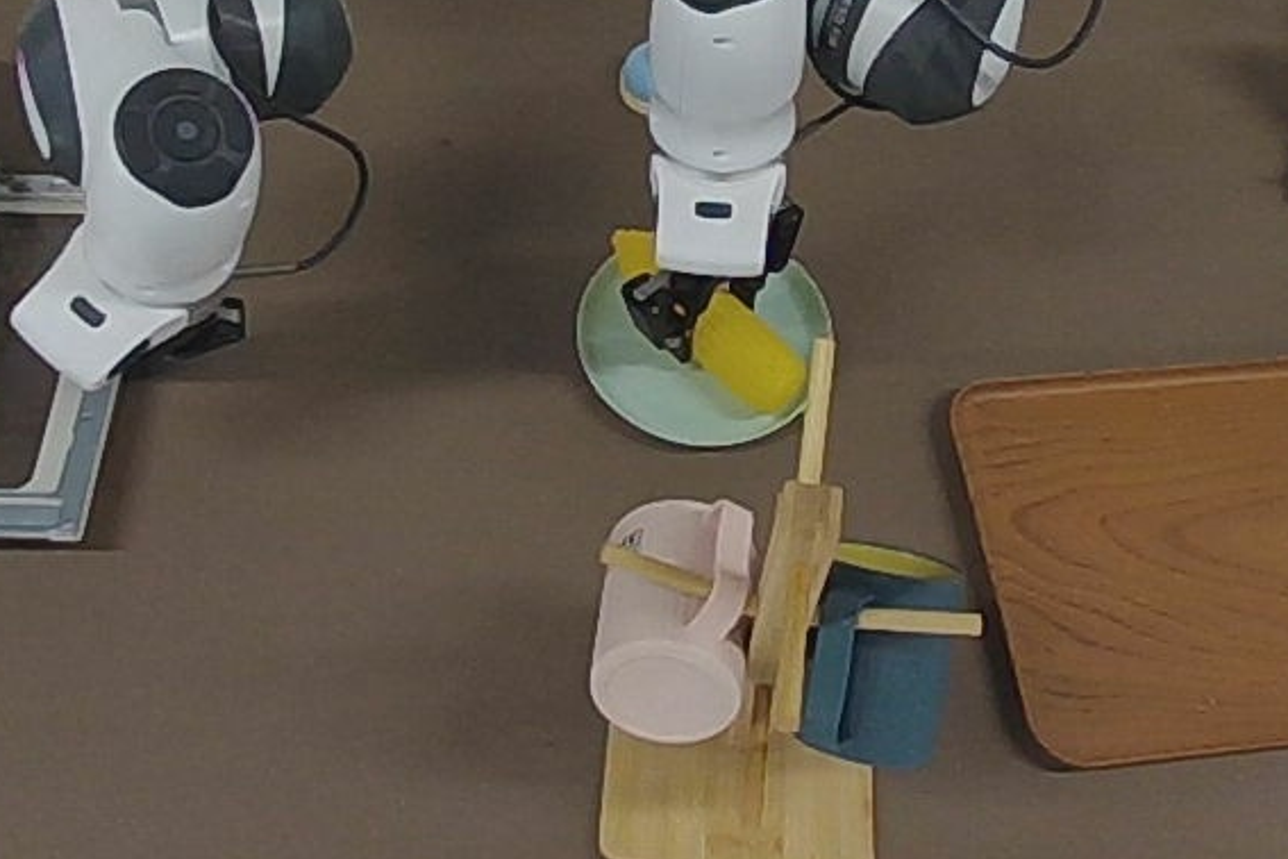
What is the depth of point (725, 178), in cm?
80.8
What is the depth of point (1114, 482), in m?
0.954
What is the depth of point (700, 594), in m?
0.680
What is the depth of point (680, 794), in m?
0.829
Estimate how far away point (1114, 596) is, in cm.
90.6
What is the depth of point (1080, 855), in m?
0.821
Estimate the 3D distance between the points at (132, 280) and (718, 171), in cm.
33.3
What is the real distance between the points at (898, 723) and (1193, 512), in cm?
36.2
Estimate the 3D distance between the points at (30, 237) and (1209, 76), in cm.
95.8
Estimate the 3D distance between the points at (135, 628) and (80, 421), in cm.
14.3
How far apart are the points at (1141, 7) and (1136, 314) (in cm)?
32.6
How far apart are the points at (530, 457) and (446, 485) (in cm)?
6.0
